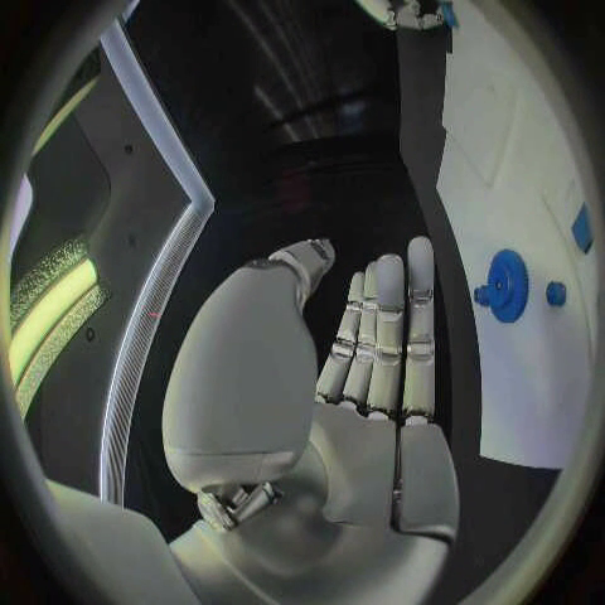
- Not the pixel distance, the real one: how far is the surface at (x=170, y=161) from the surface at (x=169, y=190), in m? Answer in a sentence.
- distance from the surface at (x=170, y=161) to the surface at (x=169, y=190) is roughly 0.212 meters
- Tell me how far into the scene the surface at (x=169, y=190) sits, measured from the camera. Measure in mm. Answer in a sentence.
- Seen from the camera, the surface at (x=169, y=190) lies at a depth of 1081 millimeters.
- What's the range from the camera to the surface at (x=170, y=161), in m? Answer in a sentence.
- The z-distance from the camera to the surface at (x=170, y=161) is 1.014 meters.
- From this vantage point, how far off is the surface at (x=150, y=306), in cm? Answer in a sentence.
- In this image, the depth of the surface at (x=150, y=306) is roughly 102.3 centimeters.
